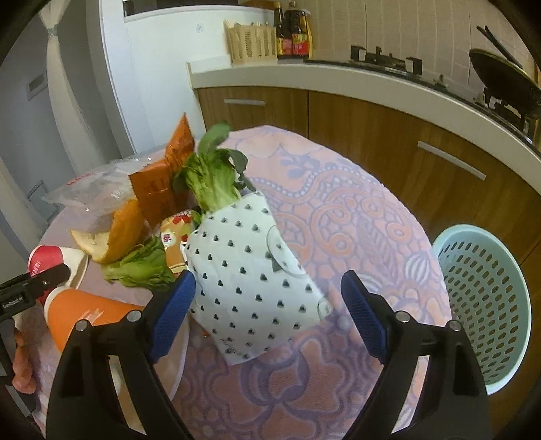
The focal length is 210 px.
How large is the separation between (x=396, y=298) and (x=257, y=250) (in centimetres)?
11.0

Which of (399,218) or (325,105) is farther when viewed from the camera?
(325,105)

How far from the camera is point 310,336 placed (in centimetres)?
11.7

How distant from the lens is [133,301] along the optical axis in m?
0.140

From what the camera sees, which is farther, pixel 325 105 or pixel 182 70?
pixel 182 70

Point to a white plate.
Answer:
(176,349)

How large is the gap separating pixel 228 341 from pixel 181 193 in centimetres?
12.3

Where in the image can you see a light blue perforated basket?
[484,288]

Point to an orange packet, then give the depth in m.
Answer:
(162, 183), 0.151 m

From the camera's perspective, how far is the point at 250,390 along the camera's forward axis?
95 millimetres

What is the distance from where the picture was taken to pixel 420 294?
122 mm

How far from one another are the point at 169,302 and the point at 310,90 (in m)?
0.413

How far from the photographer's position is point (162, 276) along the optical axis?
0.458 ft

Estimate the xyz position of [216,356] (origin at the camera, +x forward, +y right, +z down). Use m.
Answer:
(0.112, -0.035, 0.089)

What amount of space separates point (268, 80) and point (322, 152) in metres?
0.250

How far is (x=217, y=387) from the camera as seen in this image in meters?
0.097

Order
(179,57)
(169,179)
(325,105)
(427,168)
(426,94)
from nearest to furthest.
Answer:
(169,179) → (426,94) → (427,168) → (325,105) → (179,57)

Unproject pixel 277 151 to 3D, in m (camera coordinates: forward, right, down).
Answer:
(0.271, 0.011, -0.093)

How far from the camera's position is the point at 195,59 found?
1.568 feet

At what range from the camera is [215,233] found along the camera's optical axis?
0.382 ft
